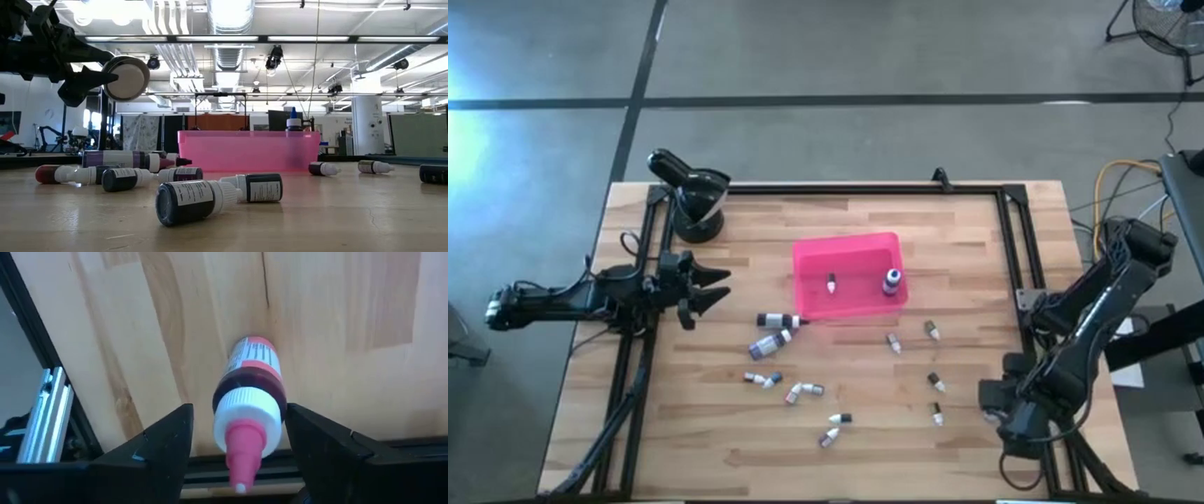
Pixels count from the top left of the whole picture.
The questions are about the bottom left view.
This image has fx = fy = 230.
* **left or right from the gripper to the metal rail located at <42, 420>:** Left.
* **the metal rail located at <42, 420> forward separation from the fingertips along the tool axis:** 60 mm.
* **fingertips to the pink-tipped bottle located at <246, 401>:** 26 mm.
